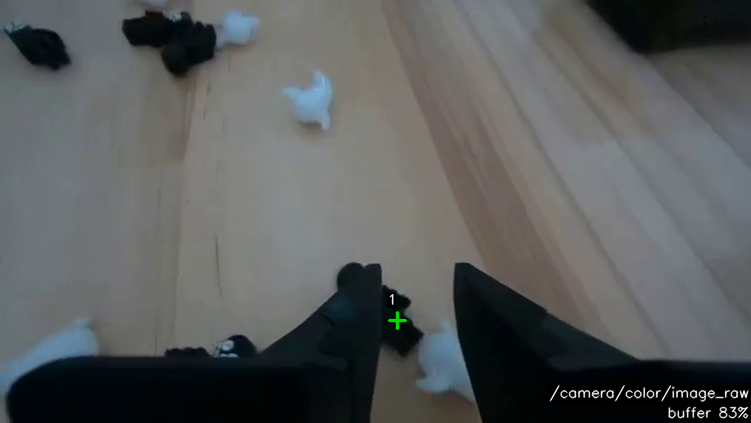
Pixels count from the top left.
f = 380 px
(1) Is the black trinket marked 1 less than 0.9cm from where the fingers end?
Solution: No
